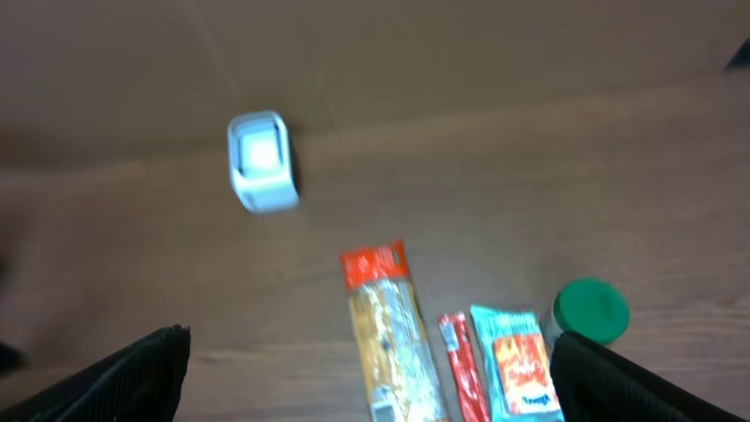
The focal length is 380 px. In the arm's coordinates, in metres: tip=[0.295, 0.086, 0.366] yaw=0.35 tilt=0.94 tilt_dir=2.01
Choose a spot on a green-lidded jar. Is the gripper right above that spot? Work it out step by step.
Green-lidded jar: pixel (590, 311)
Going straight down, the gripper lands at: (412, 403)
Error right in the picture ~ 0.184 m
Error up in the picture ~ 0.082 m
Picture right, in the arm's axes = (cos(yaw), sin(yaw)) = (cos(0.35), sin(0.35)) = (0.939, 0.343)
Picture up, in the arm's axes = (-sin(yaw), cos(yaw)) = (-0.343, 0.939)
Move = error right * picture right + error up * picture up = 0.184 * (0.939, 0.343) + 0.082 * (-0.343, 0.939) = (0.145, 0.140) m
New position = tip + move = (0.295, 0.086) + (0.145, 0.140) = (0.440, 0.226) m
Length of the move = sqrt(0.145**2 + 0.140**2) = 0.202 m
Lined up (within 0.02 m)? 0.202 >= 0.02, so no
